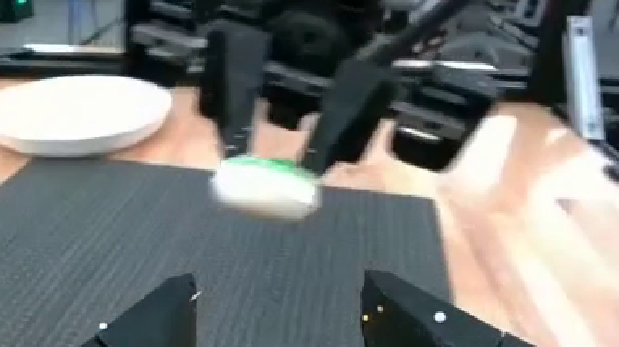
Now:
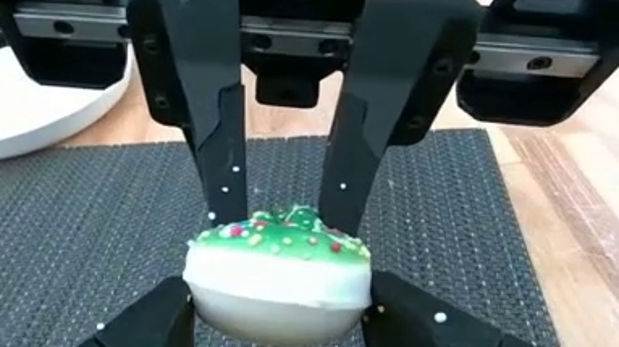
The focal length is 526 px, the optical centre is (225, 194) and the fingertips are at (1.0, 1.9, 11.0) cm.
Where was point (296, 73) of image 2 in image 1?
[291, 106]
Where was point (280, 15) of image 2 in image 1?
[290, 63]
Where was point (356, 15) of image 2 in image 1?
[331, 72]
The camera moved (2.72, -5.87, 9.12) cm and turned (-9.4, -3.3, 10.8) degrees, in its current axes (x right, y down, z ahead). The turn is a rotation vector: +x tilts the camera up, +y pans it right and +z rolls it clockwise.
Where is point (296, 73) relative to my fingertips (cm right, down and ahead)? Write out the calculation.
Same point in image 1: (291, 106)
Lens distortion: small
With the camera's turn undone = (291, 106) rotated by (9.4, 3.3, -10.8) degrees = (298, -1)
Disparity in y = -1 − 73 = -74 px
Pixels from centre = -1 − 194 = -195 px
Depth = (focal length × move down − pixels from centre × move ahead) / disparity = (526 × (-5.87) − (-195) × 9.12) / (-74) = (-3087.62 − (-1778.4)) / (-74) = -1309.22 / (-74) = 17.7 cm
Right of the camera = (x − centre x) × depth / focal length = (296 − 225) × 17.7 / 526 = 2.4 cm
Down from the camera = (y − centre y) × depth / focal length = (73 − 194) × 17.7 / 526 = -4.1 cm
Offset = (right, down, depth) − fingertips = (2.4, -4.1, 17.7) − (1.0, 1.9, 11.0) = (1.4, -6.0, 6.7) cm
Between the fingers? no
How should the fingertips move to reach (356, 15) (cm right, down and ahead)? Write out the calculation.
Same point in image 1: (331, 72)
Lens distortion: small
With the camera's turn undone = (331, 72) rotated by (9.4, 3.3, -10.8) degrees = (335, -48)
Disparity in y = -48 − 15 = -63 px
Pixels from centre = -48 − 194 = -242 px
Depth = (focal length × move down − pixels from centre × move ahead) / disparity = (526 × (-5.87) − (-242) × 9.12) / (-63) = (-3087.62 − (-2207.04)) / (-63) = -880.58 / (-63) = 14.0 cm
Right of the camera = (x − centre x) × depth / focal length = (356 − 225) × 14.0 / 526 = 3.5 cm
Down from the camera = (y − centre y) × depth / focal length = (15 − 194) × 14.0 / 526 = -4.8 cm
Offset = (right, down, depth) − fingertips = (3.5, -4.8, 14.0) − (1.0, 1.9, 11.0) = (2.5, -6.7, 3.0) cm
Between the fingers? no
